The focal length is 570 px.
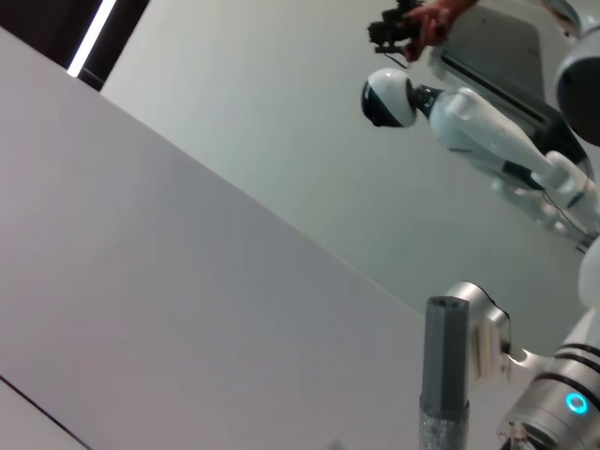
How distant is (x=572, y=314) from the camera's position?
7.977ft

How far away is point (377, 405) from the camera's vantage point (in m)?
0.725

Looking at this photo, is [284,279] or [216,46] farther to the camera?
[216,46]

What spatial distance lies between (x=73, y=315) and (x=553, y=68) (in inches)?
64.72

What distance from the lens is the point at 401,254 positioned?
2.584m

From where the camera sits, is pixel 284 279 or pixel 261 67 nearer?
pixel 284 279

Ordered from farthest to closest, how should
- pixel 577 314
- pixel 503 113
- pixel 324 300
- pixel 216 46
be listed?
pixel 216 46
pixel 577 314
pixel 503 113
pixel 324 300

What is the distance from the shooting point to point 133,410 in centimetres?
77.5

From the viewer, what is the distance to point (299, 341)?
0.739 metres

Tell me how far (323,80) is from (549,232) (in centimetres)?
119.2

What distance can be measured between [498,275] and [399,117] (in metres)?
0.910

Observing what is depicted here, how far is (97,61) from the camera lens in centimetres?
330.1

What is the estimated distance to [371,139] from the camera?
2.600 metres

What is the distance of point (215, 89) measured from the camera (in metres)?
2.775

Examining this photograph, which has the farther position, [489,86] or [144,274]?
[489,86]

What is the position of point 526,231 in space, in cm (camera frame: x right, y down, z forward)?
(99.9, 1.5, 246.7)

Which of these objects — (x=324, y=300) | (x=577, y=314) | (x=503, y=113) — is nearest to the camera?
(x=324, y=300)

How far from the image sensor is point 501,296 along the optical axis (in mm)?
2496

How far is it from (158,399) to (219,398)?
84 millimetres

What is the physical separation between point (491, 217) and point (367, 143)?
24.80 inches

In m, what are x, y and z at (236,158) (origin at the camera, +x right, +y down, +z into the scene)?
(-0.271, -0.330, 2.740)

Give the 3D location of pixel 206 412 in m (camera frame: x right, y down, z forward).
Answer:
(-0.114, 0.244, 0.759)

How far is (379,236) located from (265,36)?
3.542 ft
